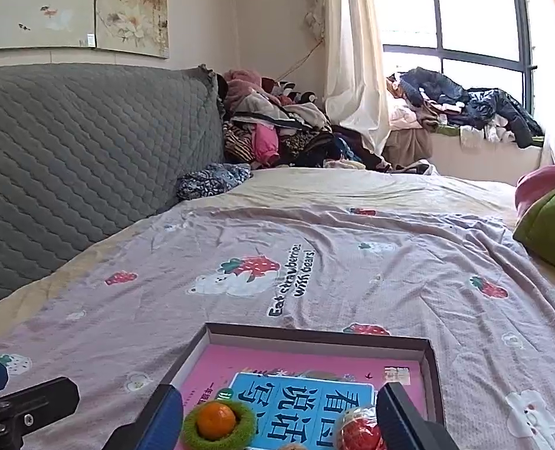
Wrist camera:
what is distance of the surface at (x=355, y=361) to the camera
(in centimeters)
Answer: roughly 41.1 cm
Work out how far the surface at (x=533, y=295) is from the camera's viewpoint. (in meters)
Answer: roughly 0.496 m
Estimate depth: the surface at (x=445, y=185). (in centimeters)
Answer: roughly 137.2 cm
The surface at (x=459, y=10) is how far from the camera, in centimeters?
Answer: roughly 269.2 cm
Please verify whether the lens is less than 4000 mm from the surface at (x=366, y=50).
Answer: yes
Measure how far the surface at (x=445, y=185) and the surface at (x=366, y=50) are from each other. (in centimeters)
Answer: roughly 141.6 cm
